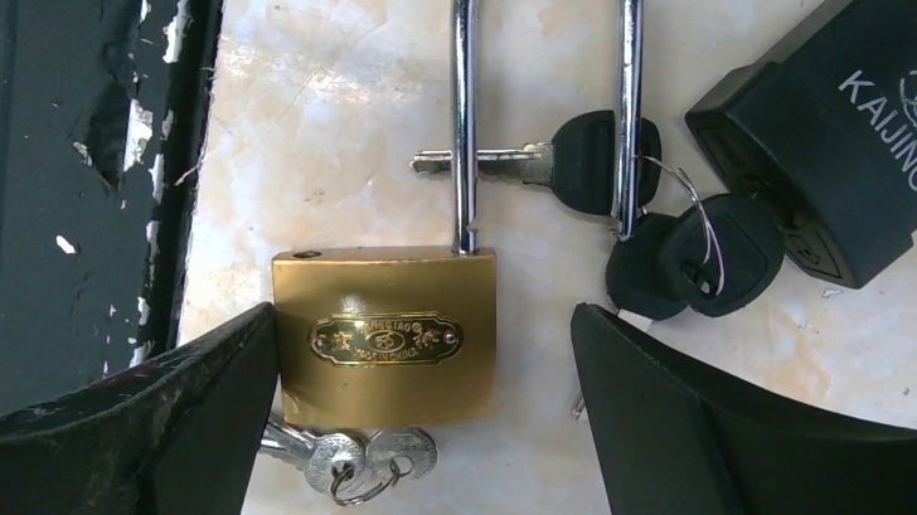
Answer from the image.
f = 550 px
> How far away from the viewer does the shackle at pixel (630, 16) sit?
132 millimetres
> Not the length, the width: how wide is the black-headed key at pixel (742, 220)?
28 millimetres
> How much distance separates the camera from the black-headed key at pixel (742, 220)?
127 millimetres
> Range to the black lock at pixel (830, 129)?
115 millimetres
